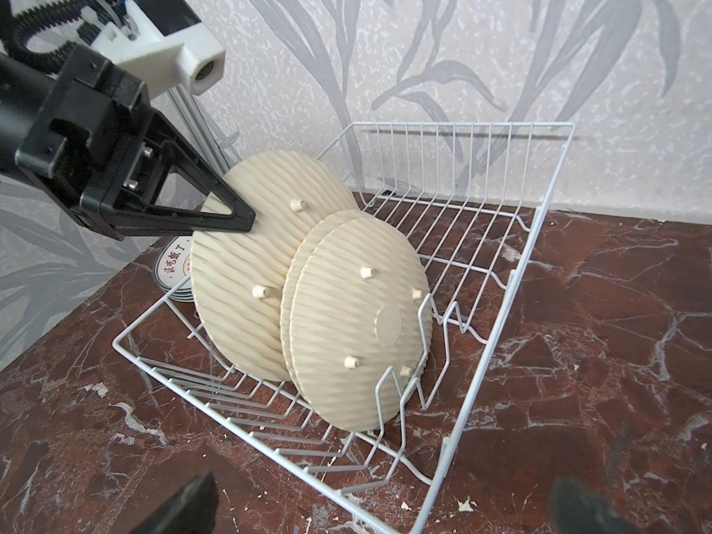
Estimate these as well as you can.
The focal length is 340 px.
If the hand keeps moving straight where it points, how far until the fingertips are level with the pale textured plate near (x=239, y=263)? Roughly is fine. 6 in.
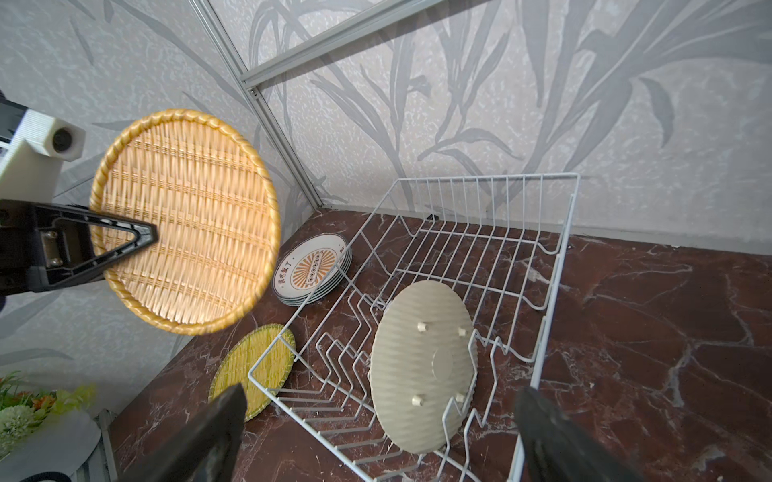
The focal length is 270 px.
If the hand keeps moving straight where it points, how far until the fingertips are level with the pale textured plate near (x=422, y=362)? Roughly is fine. 6 in.
